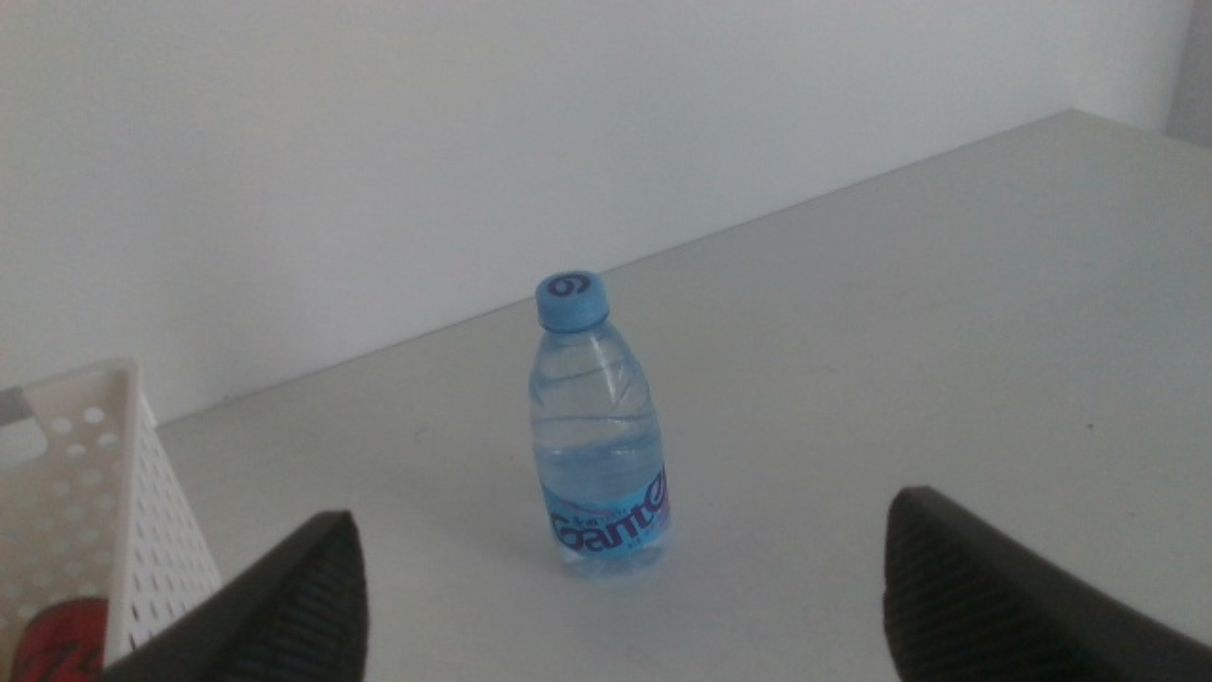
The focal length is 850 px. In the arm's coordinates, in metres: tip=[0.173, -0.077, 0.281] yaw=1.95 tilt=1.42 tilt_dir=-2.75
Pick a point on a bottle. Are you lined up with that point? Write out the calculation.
Bottle: pixel (599, 455)
Where the gripper would land if lowered vertically: below the picture
Offset right in the picture ≈ -0.028 m
Offset up in the picture ≈ 0.241 m
Picture right, in the arm's axes = (cos(yaw), sin(yaw)) = (cos(1.95), sin(1.95)) = (-0.370, 0.929)
Picture up, in the arm's axes = (-sin(yaw), cos(yaw)) = (-0.929, -0.370)
Move = offset right * picture right + offset up * picture up = -0.028 * (-0.370, 0.929) + 0.241 * (-0.929, -0.370) = (-0.214, -0.115) m
Goal = tip + move = (0.173, -0.077) + (-0.214, -0.115) = (-0.041, -0.192) m
Length of the move = sqrt((-0.214)^2 + (-0.115)^2) = 0.243 m
Lined up (within 0.02 m)? 0.243 >= 0.02, so no
